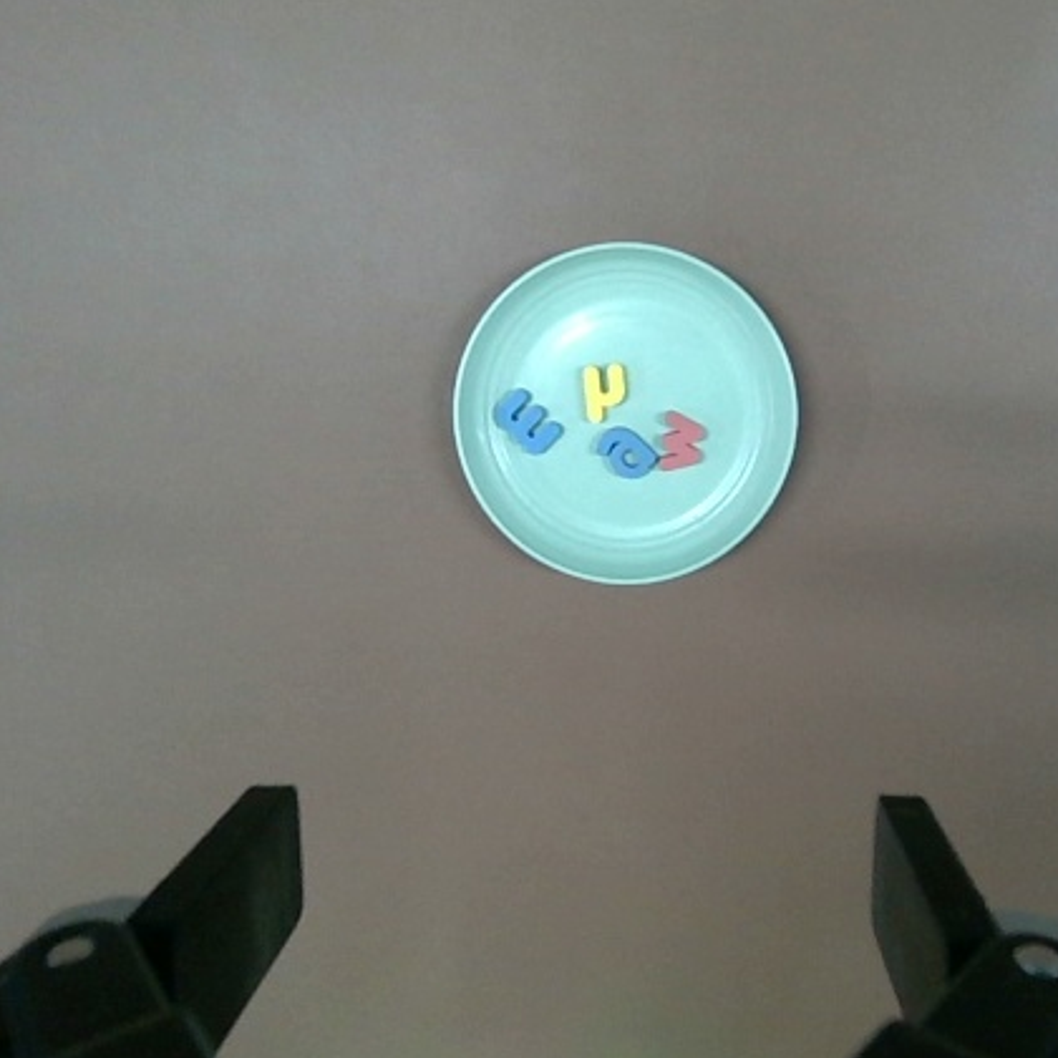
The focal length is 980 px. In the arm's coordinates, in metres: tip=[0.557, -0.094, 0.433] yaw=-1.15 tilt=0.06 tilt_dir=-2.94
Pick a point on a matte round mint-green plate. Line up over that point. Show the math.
Matte round mint-green plate: pixel (605, 487)
Going straight down, the gripper lands at: (643, 470)
Offset right in the image ≈ -0.023 m
Offset up in the image ≈ -0.010 m
Image right, in the arm's axes = (cos(yaw), sin(yaw)) = (cos(-1.15), sin(-1.15)) = (0.408, -0.913)
Image up, in the arm's axes = (-sin(yaw), cos(yaw)) = (0.913, 0.408)
Move = offset right * image right + offset up * image up = -0.023 * (0.408, -0.913) + (-0.010) * (0.913, 0.408) = (-0.019, 0.017) m
Goal = tip + move = (0.557, -0.094) + (-0.019, 0.017) = (0.538, -0.077) m
Distance to move = sqrt((-0.019)^2 + 0.017^2) = 0.025 m
Already lined up (within 0.02 m)? 0.025 >= 0.02, so no
